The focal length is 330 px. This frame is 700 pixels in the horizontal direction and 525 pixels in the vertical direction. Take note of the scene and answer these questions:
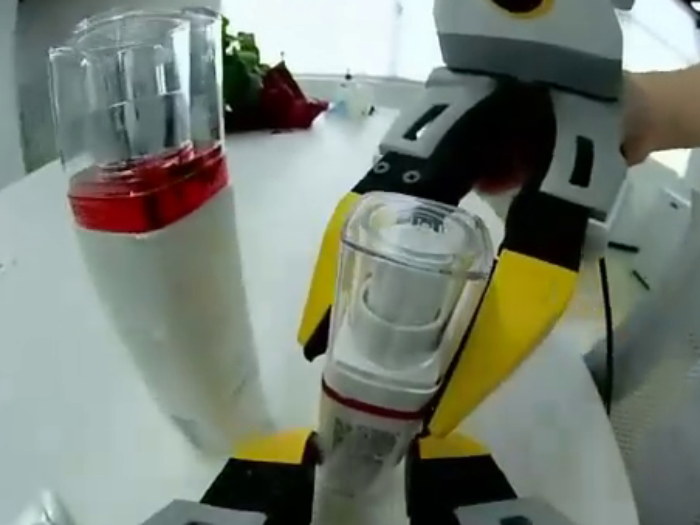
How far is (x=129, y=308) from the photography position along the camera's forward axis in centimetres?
6.9

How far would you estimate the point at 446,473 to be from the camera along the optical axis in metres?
0.071

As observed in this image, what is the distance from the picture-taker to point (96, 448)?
11.0 cm

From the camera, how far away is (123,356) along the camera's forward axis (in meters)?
0.166

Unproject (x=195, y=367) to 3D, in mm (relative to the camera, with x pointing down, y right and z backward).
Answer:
(30, -45, -85)

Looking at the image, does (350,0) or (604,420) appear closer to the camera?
(604,420)

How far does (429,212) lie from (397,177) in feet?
0.118

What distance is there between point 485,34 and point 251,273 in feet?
0.743

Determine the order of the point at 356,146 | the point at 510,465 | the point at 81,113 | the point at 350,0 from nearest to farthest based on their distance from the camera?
the point at 81,113, the point at 510,465, the point at 356,146, the point at 350,0

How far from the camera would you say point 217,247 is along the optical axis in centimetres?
8.1

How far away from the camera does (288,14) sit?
1750 millimetres

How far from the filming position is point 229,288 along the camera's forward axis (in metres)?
0.089

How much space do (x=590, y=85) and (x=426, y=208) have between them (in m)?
0.092

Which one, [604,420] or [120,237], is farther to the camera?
[604,420]

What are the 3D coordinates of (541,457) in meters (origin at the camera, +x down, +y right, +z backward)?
(0.102, 0.104, -0.130)

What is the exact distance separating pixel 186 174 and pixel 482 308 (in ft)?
0.248

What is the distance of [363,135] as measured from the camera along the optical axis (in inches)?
31.35
